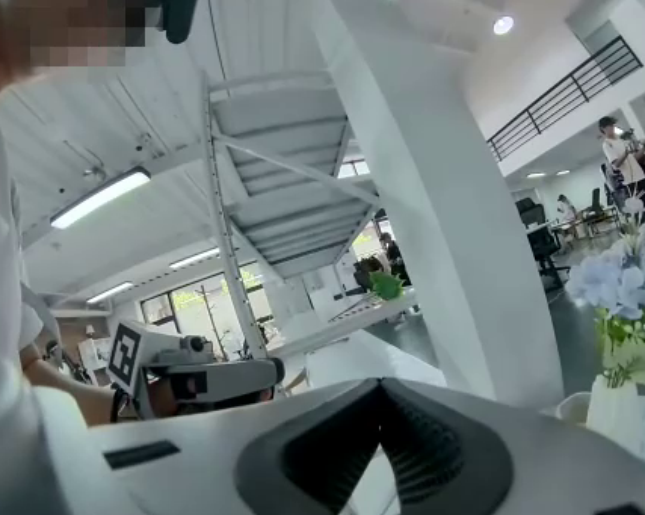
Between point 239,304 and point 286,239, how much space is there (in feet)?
1.947

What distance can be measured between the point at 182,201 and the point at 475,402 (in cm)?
341.8

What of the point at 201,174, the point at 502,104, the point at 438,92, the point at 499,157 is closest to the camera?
the point at 438,92

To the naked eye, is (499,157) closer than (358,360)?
No

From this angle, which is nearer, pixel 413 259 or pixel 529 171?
pixel 413 259

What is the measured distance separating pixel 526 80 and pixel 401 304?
572.7 cm

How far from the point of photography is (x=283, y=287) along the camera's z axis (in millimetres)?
4702

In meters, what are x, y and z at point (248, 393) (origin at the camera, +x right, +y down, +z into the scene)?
(-0.070, 0.118, 0.188)

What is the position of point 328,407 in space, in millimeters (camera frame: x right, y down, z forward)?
(0, 54, 75)

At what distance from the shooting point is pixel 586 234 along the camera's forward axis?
8.720ft

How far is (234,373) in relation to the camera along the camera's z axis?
191 mm

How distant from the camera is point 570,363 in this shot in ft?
2.952

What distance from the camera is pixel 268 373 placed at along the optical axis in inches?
7.67

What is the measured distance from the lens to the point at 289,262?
1.599 m

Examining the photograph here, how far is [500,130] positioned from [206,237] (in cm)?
649.8

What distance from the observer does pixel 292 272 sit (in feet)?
6.757

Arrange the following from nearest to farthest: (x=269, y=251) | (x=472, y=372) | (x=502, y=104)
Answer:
(x=472, y=372), (x=269, y=251), (x=502, y=104)

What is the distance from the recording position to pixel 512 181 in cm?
423.6

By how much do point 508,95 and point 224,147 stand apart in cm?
562.0

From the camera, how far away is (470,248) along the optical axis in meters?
0.382

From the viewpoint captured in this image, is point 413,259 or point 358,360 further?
point 358,360

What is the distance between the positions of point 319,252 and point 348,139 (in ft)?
2.650

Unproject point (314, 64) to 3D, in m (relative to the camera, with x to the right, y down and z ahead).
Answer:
(-0.133, -1.492, 1.504)
